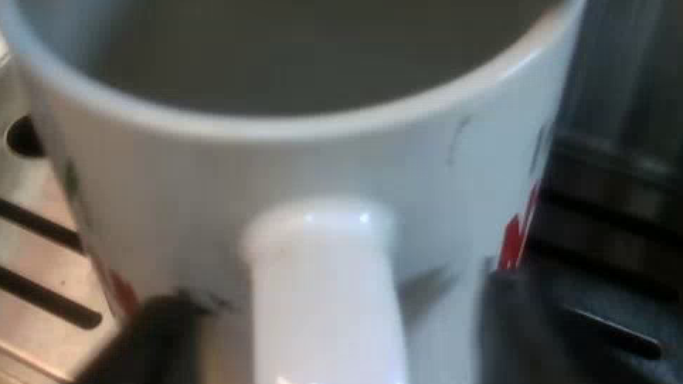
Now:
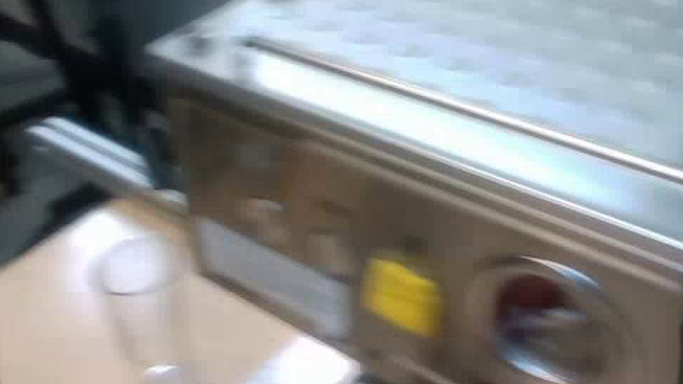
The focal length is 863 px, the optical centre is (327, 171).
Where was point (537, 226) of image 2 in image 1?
out of view
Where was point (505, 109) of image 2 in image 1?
out of view
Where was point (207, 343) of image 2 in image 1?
out of view
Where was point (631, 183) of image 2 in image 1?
out of view
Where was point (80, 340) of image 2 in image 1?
out of view
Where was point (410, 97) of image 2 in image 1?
out of view
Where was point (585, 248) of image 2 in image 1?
out of view
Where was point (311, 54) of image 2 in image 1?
out of view
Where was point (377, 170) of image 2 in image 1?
out of view
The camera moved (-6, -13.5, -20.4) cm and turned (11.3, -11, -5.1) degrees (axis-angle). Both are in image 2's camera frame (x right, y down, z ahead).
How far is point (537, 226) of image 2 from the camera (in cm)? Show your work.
Match in image 1: out of view, so can't triangulate
Depth: about 21.1 cm
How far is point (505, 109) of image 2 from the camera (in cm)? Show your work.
Match in image 1: out of view, so can't triangulate
Depth: about 23.7 cm
